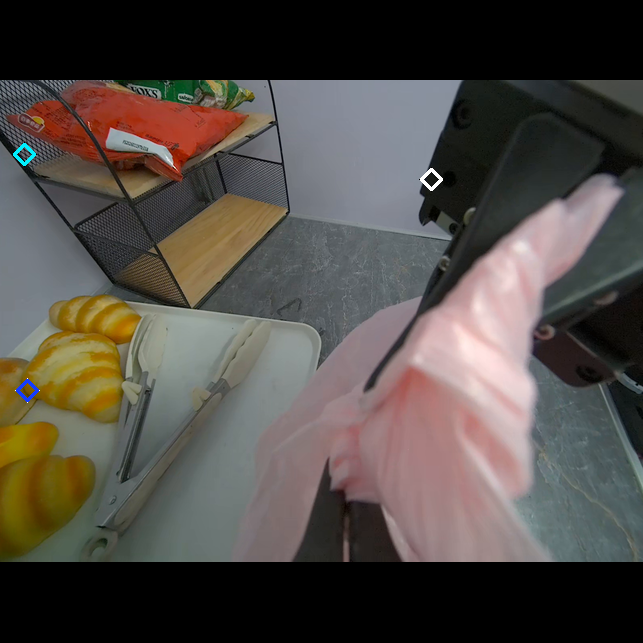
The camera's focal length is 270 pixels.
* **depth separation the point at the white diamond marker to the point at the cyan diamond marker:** 8.8 inches
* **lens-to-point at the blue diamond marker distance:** 12.3 inches
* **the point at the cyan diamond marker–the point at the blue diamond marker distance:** 9.7 inches
